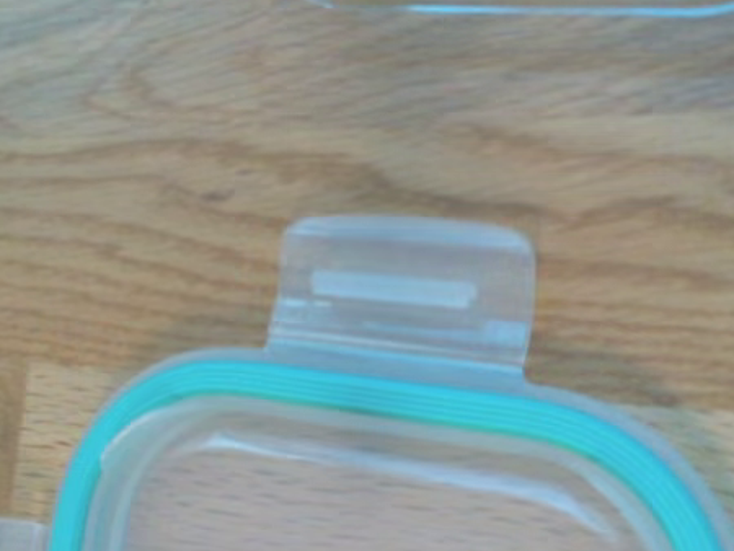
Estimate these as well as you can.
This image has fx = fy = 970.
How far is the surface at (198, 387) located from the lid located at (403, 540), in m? 0.048 m
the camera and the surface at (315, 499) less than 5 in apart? No
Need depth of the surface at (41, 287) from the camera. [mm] 212 mm
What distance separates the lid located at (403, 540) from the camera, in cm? 17.3 cm
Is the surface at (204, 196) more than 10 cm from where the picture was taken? Yes
